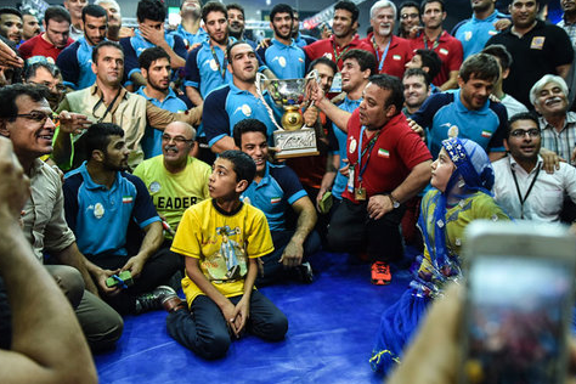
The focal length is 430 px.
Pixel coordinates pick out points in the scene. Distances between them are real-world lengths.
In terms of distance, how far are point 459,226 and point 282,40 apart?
10.5 feet

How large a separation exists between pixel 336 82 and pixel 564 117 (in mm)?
2065

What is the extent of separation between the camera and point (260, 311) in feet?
8.70

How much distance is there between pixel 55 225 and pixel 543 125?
3.75 m

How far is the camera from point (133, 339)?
2.62 m

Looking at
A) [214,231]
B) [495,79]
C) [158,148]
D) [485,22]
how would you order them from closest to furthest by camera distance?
[214,231] < [495,79] < [158,148] < [485,22]

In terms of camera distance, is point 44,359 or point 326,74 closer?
point 44,359

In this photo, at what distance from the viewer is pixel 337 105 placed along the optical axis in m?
4.39

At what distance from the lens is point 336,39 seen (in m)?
4.85

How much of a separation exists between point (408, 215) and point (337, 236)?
3.09 ft

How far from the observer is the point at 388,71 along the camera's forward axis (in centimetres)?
463

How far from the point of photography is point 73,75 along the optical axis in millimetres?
4029

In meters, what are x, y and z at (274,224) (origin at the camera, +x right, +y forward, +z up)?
(-0.12, 3.73, -0.27)

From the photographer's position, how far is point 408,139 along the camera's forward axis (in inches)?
134

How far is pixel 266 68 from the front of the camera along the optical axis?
14.6ft

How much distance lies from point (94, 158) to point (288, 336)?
179 centimetres

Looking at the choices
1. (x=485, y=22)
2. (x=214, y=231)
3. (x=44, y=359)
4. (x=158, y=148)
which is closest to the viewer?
(x=44, y=359)

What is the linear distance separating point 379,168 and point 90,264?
228 cm

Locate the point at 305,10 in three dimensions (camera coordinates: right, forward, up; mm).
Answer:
(754, 17865, 7689)

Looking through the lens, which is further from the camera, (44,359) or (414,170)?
(414,170)

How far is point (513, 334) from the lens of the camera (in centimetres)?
39

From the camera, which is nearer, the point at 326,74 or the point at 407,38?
the point at 326,74

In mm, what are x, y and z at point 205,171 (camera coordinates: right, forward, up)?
(-684, 3615, 171)
